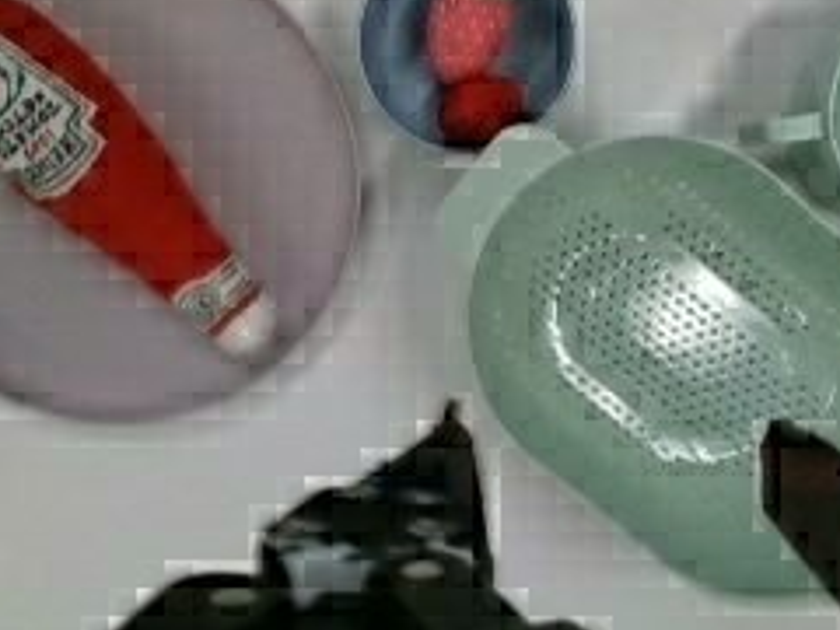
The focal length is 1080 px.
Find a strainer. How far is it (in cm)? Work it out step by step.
Position in the image: (712, 334)
Opposite edges: (589, 495), (822, 220)
Size in the image = sqrt((822 - 589)^2 + (495 - 220)^2) = 360 px
True size: about 16.7 cm
Depth = focal length * true size / size in the image = 1080 * 16.7 / 360 = 50.1 cm
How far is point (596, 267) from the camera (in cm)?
52.7
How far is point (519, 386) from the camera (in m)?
0.517
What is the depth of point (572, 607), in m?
0.571
